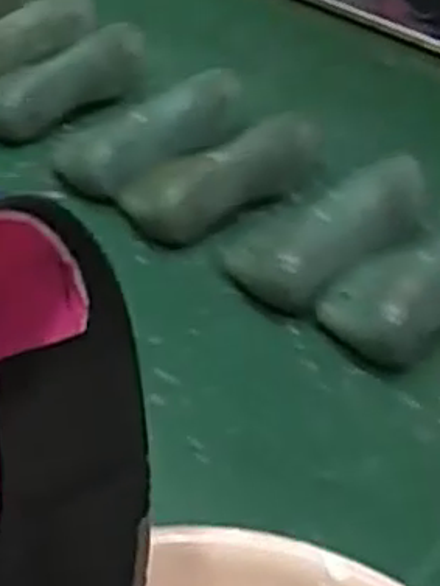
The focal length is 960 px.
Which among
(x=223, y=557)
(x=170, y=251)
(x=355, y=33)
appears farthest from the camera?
(x=355, y=33)

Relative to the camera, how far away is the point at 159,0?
1309mm

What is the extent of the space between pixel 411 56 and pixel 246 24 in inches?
8.59

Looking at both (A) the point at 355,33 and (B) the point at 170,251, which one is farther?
(A) the point at 355,33

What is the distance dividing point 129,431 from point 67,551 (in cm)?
4.7

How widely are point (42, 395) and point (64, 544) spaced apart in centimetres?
5.3

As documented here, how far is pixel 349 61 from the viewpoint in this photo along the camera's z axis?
1213 millimetres

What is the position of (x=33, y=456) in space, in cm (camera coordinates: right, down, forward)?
(-6.8, 5.8, 35.6)

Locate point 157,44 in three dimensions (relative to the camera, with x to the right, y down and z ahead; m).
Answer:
(-0.079, -0.319, 1.208)

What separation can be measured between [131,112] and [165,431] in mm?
375

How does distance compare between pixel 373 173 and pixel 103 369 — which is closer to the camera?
pixel 103 369

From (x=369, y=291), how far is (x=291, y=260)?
6.7 centimetres

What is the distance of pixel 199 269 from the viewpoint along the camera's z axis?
0.867 meters

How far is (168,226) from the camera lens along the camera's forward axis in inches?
34.03

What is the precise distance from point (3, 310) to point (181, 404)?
1.207ft

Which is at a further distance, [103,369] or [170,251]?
[170,251]

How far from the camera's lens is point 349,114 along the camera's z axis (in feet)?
3.812

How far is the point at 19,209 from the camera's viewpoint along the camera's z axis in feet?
1.000

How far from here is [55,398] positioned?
35.4 centimetres

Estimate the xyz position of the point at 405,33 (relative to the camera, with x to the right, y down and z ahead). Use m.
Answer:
(0.239, -0.335, 1.233)

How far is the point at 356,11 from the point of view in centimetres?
126.5

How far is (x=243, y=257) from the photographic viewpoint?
86.3 cm

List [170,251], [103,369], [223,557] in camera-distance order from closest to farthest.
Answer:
1. [103,369]
2. [223,557]
3. [170,251]
